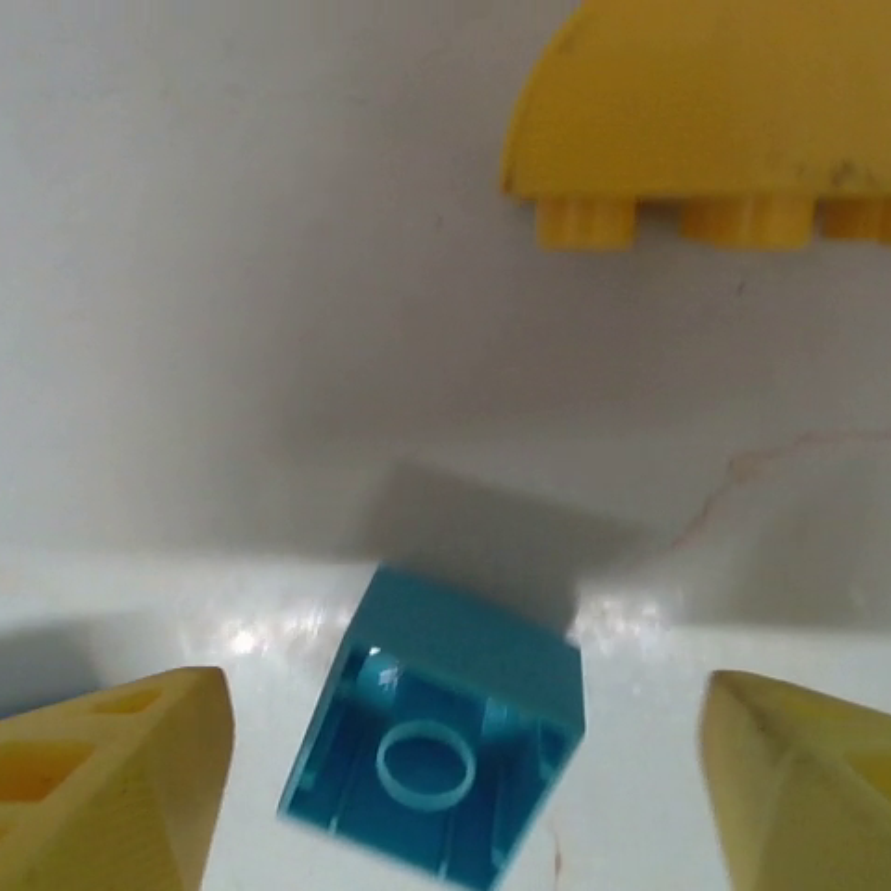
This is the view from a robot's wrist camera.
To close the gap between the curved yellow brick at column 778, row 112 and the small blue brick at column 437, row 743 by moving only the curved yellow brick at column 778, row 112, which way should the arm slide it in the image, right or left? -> left
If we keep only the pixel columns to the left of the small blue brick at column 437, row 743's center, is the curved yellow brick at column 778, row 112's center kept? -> no
